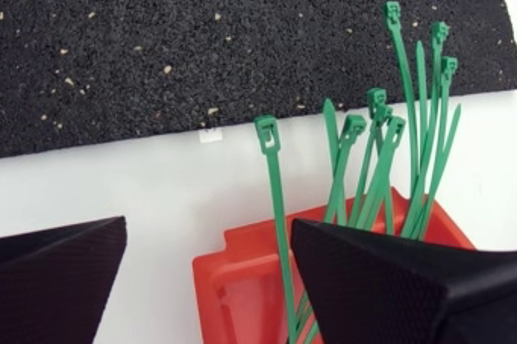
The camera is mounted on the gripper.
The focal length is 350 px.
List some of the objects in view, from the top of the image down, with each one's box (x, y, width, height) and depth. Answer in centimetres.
green cable tie: [385, 2, 33, 186]; 15.2 cm
green cable tie: [403, 21, 46, 209]; 14.2 cm
green cable tie: [403, 58, 55, 181]; 16.4 cm
green cable tie: [323, 99, 23, 125]; 13.6 cm
green cable tie: [324, 115, 41, 108]; 13.1 cm
green cable tie: [355, 117, 50, 113]; 15.1 cm

